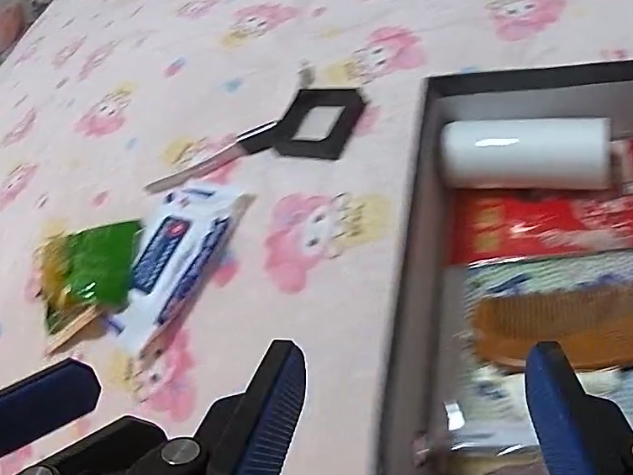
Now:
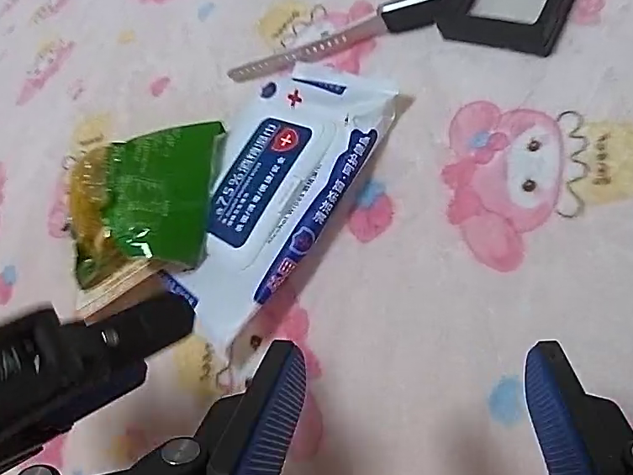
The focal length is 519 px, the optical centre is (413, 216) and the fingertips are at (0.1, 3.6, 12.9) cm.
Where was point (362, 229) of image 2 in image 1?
[220, 279]
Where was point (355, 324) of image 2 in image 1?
[212, 337]
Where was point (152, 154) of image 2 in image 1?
[96, 240]
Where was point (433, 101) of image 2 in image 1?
[266, 197]
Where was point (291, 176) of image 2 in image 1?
[179, 250]
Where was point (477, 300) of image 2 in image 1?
[278, 314]
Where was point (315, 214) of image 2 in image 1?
[191, 271]
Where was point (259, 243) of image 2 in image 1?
[159, 291]
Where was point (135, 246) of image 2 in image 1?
[86, 297]
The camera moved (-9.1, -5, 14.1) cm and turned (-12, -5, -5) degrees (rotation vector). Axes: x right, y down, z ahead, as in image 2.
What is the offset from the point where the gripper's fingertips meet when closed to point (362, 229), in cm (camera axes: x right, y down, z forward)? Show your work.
In image 1: (220, 279)
Lens distortion: too large to triangulate
Depth ≈ 25.2 cm
Right of the camera = (x − centre x) × depth / focal length = (362 − 413) × 25.2 / 519 = -2.5 cm
Down from the camera = (y − centre y) × depth / focal length = (229 − 216) × 25.2 / 519 = 0.6 cm
Offset = (right, down, depth) − fingertips = (-2.5, 0.6, 25.2) − (0.1, 3.6, 12.9) = (-2.6, -3.0, 12.3) cm
If I closed now, would that point be between the fingertips? no
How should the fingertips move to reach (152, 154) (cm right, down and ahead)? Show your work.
In image 1: (96, 240)
Lens distortion: too large to triangulate
Depth ≈ 27.1 cm
Right of the camera ≈ -15.1 cm
Down from the camera ≈ -3.6 cm
Offset = (right, down, depth) − fingertips = (-15.1, -3.6, 27.1) − (0.1, 3.6, 12.9) = (-15.2, -7.2, 14.2) cm
If I closed now, would that point be between the fingertips? no
